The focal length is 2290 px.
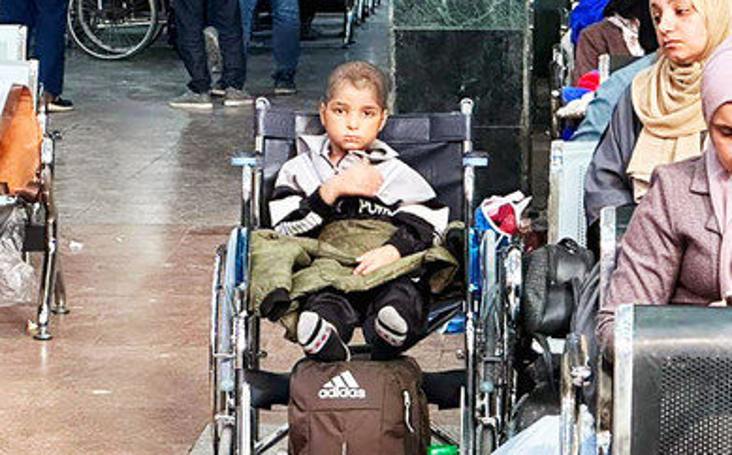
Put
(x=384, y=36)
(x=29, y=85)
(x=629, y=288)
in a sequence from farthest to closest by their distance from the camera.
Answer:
1. (x=384, y=36)
2. (x=29, y=85)
3. (x=629, y=288)

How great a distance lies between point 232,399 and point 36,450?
94cm

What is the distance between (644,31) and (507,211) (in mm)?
2053

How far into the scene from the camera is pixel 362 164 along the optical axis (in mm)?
6297

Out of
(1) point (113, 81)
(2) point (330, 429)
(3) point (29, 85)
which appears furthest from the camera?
(1) point (113, 81)

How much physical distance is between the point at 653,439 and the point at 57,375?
4069mm

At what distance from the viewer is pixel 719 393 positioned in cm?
371

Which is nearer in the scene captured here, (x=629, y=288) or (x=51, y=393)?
(x=629, y=288)

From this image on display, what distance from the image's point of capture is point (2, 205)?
26.5 ft

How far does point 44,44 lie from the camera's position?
1340cm

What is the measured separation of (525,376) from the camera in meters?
6.30

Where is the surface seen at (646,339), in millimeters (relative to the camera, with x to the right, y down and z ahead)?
(456, 182, 3721)

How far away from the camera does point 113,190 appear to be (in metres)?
11.2

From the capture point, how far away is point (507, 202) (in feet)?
22.1

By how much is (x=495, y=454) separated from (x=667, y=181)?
48.4 inches

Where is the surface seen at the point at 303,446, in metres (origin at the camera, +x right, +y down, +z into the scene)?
(-0.15, 0.54, 5.64)

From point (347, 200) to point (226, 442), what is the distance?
2.56 feet

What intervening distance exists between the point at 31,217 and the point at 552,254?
3276 millimetres

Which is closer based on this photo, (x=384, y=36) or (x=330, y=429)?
(x=330, y=429)

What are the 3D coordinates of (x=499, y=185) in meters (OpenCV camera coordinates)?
(0.56, -0.18, 9.63)

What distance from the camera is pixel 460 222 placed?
639 centimetres

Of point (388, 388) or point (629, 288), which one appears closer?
point (629, 288)

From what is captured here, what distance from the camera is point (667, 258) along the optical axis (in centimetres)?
464
